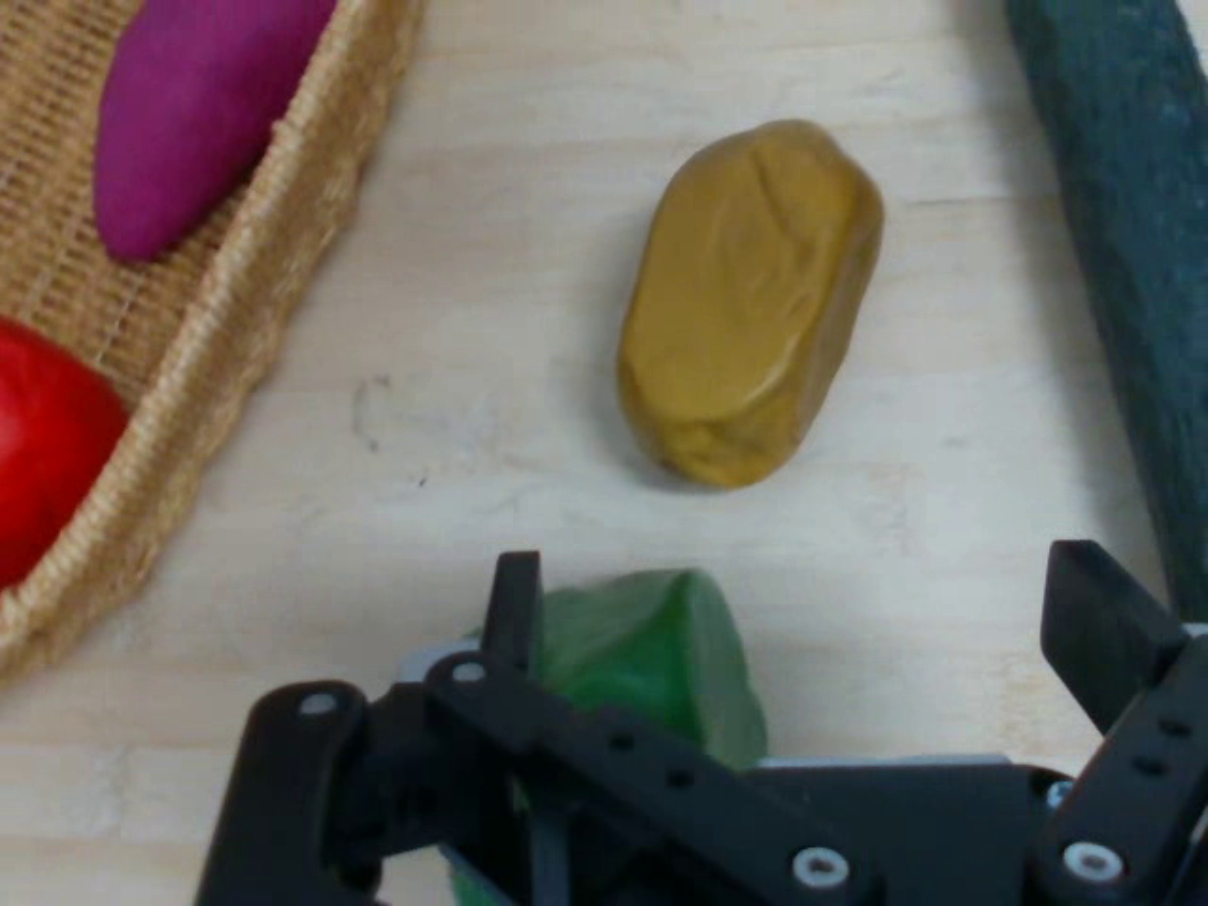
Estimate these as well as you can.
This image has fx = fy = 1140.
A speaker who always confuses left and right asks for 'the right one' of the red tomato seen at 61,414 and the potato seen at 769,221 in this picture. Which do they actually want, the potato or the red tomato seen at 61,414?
the red tomato
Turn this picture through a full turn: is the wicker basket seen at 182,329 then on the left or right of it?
left
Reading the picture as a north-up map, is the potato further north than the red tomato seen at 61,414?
yes
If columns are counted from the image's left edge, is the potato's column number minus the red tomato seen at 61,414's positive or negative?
positive
